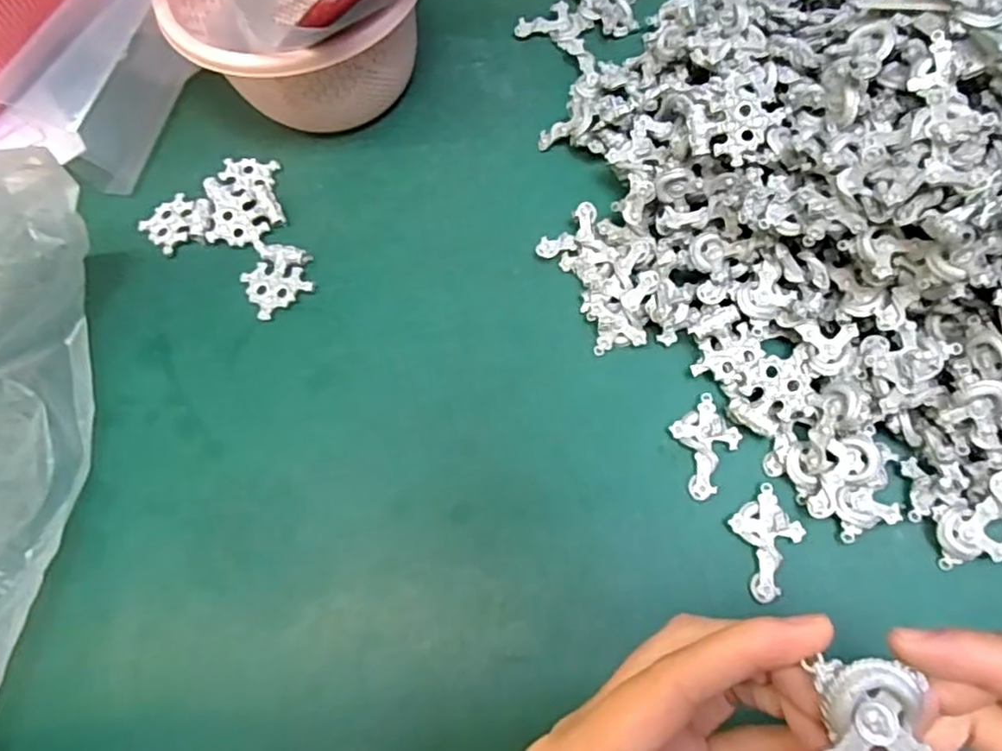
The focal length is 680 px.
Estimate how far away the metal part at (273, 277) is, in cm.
38.9
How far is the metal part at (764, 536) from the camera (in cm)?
31.6
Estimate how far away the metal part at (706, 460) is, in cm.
33.6
